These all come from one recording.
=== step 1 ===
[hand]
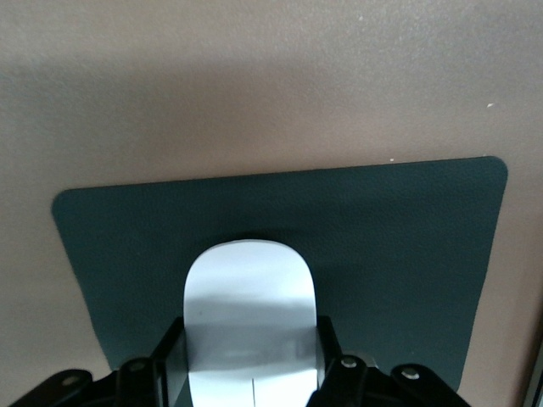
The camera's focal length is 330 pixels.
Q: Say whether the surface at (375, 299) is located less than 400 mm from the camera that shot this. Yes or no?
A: Yes
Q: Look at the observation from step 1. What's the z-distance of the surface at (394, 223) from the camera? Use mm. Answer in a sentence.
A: I'd estimate 158 mm.
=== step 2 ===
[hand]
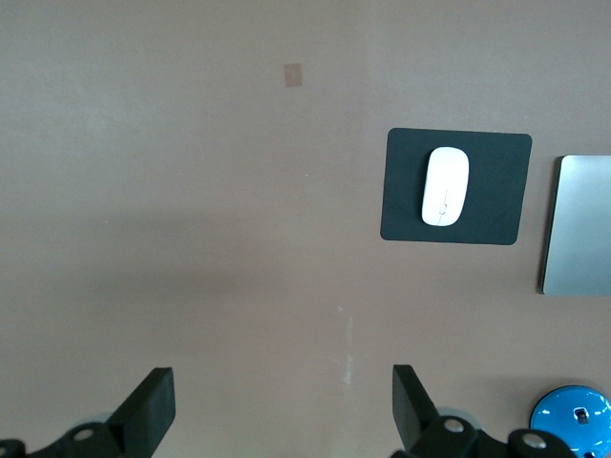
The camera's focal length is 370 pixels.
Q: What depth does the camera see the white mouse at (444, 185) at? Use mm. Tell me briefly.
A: About 515 mm from the camera.
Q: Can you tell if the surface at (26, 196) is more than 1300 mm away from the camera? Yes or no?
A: No
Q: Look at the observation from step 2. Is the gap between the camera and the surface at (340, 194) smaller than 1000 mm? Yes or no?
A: Yes
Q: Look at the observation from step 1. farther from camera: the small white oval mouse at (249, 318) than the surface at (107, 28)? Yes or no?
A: Yes
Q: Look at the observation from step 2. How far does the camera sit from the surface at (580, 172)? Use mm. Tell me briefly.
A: Approximately 526 mm.
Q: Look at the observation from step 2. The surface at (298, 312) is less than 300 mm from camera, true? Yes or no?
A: No
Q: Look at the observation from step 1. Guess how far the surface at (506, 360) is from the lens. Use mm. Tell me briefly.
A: Depth: 200 mm.
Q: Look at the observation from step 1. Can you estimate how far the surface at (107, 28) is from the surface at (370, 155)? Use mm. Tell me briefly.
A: Estimated: 115 mm.
